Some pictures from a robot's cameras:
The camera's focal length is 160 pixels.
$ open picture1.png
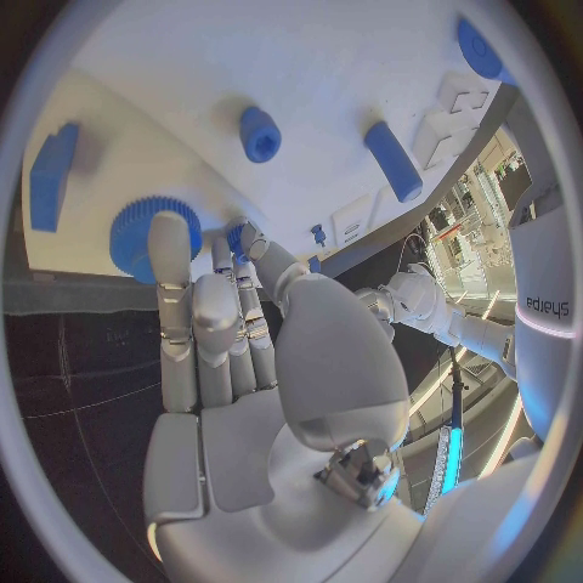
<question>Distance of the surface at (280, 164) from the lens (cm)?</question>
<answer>Looks like 7.3cm.</answer>
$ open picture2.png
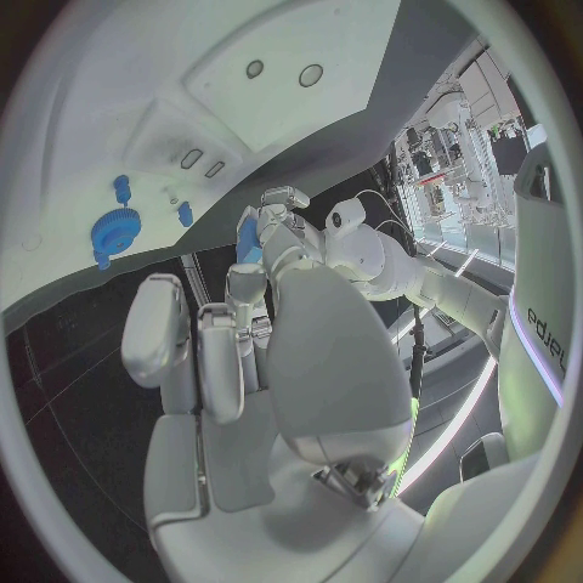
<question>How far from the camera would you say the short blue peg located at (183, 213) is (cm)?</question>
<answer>Approximately 18.9cm.</answer>
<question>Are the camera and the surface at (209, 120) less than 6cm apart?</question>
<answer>No.</answer>
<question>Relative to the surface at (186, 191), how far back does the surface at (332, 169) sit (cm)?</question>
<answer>It's 20.1cm deeper.</answer>
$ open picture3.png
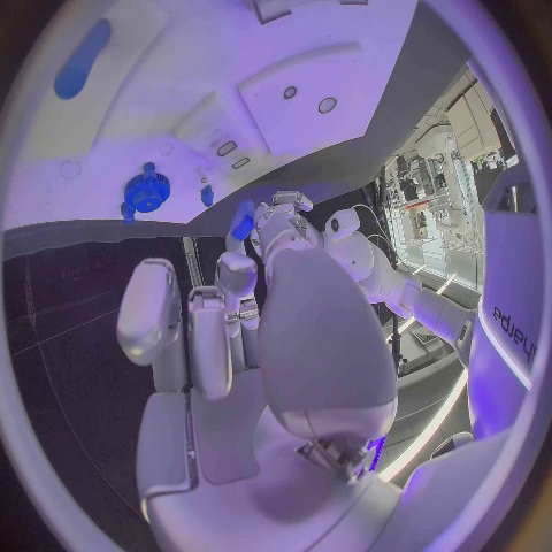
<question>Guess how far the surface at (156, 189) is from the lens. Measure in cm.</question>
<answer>Estimated at 14.6cm.</answer>
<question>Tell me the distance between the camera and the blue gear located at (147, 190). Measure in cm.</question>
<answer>Somewhere near 13.8cm.</answer>
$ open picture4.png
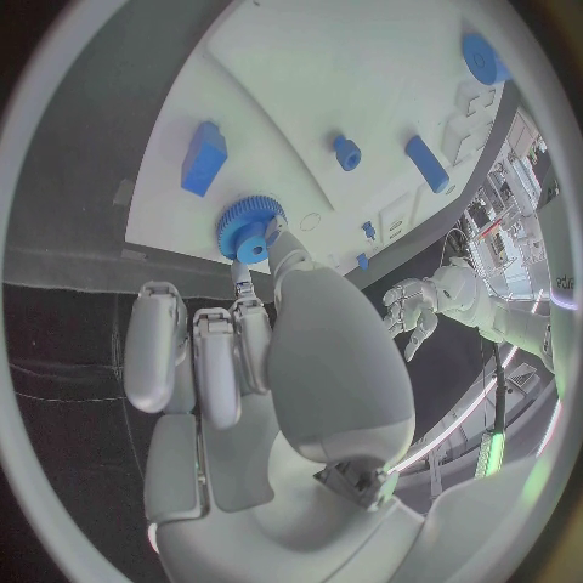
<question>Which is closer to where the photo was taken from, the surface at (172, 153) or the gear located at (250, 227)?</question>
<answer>The surface at (172, 153) is in front.</answer>
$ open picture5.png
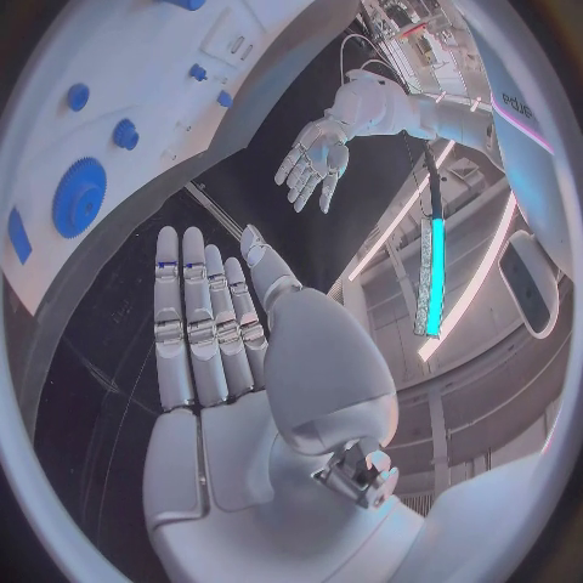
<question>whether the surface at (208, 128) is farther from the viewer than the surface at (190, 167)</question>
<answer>No.</answer>
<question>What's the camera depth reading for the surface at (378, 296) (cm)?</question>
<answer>It's about 275.6cm away.</answer>
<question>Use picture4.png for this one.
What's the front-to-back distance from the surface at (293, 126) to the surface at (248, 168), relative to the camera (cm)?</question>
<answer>The gap is 2.5cm.</answer>
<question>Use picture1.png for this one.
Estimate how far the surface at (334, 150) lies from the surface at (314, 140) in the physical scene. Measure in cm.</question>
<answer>Close to 1.7cm.</answer>
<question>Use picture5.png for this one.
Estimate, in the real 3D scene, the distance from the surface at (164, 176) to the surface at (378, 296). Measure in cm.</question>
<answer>Roughly 320.9cm in a straight line.</answer>
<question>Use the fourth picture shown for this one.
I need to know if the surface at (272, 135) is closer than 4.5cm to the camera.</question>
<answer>No.</answer>
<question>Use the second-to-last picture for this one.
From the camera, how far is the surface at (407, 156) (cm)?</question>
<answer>The depth is 9.4cm.</answer>
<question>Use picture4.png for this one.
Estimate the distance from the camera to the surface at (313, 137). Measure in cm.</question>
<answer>I'd estimate 7.2cm.</answer>
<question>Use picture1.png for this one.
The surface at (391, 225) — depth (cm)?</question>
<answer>About 33.4cm.</answer>
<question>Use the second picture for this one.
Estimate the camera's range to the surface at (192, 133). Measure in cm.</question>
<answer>The depth is 9.4cm.</answer>
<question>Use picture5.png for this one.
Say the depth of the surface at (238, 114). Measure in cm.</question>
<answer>Roughly 25.0cm.</answer>
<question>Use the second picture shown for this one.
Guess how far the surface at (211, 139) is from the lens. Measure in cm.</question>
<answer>Maybe 11.3cm.</answer>
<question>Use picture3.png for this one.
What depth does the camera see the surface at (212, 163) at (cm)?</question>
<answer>Looks like 17.6cm.</answer>
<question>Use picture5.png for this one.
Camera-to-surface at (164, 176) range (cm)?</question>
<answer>The surface at (164, 176) sits about 16.5cm away.</answer>
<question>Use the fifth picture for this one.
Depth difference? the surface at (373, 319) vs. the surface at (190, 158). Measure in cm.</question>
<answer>That's about 257.4cm.</answer>
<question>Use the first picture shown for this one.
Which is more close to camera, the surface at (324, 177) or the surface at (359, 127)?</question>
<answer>The surface at (359, 127) is closer to the camera.</answer>
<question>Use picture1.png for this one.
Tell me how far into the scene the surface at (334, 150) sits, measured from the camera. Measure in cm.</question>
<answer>Its depth is about 7.5cm.</answer>
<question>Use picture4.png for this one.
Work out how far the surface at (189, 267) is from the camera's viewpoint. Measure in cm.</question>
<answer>Close to 15.3cm.</answer>
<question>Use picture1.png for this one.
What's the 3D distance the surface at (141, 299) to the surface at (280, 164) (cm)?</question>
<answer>Approximately 18.5cm.</answer>
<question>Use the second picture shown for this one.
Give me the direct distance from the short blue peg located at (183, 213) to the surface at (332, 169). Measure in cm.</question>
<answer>Best guess: 35.9cm.</answer>
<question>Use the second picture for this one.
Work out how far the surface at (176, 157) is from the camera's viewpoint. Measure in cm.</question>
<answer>Depth: 10.4cm.</answer>
